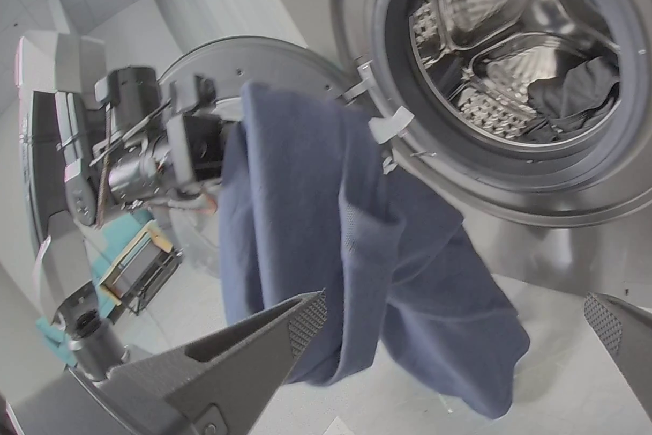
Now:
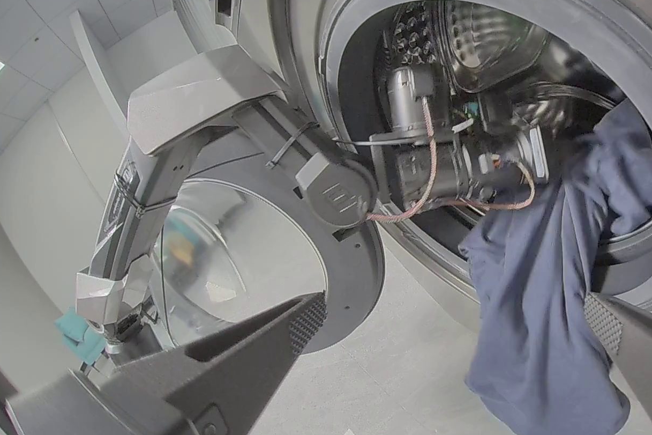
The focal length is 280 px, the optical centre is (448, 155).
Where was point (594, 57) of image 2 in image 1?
out of view
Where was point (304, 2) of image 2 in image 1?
out of view
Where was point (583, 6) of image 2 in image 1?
out of view
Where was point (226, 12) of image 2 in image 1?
out of view
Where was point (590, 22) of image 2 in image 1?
out of view
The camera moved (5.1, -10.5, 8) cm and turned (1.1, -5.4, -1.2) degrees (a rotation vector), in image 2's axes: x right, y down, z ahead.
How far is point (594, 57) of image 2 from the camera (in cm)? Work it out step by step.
Same point in image 1: out of view, so can't triangulate
Estimated depth: about 9.2 cm
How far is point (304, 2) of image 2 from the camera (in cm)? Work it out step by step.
Same point in image 1: out of view, so can't triangulate
Estimated depth: about 17.9 cm
